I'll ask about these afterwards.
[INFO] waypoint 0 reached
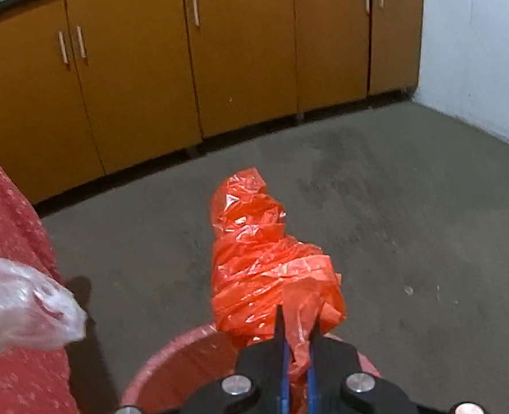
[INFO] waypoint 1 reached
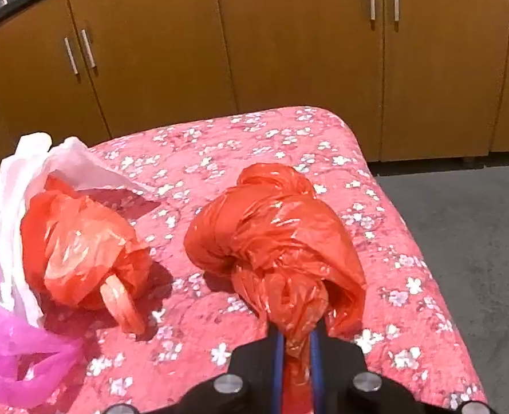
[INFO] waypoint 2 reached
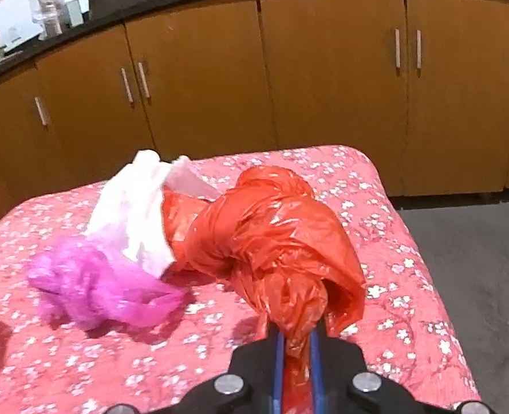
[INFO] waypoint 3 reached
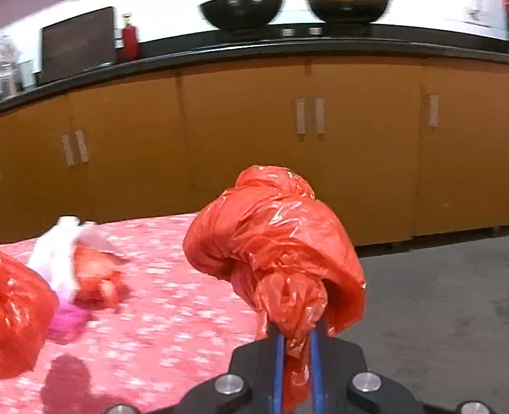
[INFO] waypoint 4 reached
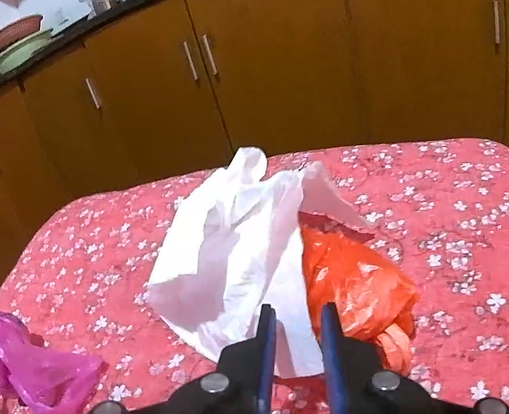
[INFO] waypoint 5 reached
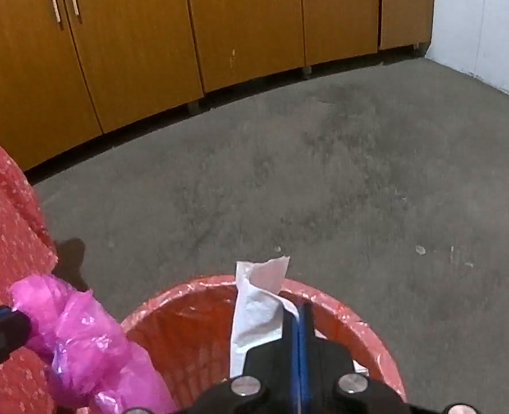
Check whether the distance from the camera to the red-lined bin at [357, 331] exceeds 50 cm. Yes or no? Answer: No.
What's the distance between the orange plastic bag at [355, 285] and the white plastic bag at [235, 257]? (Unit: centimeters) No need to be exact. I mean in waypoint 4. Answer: 5
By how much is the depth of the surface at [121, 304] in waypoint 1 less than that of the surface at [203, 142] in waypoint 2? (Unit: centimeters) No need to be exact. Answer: 91
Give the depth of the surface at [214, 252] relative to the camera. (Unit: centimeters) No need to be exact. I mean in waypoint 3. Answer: 15
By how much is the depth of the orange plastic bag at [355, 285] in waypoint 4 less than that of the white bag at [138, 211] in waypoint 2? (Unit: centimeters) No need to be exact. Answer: 12
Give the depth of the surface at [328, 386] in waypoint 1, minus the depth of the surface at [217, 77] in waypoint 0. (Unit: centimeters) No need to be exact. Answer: -113
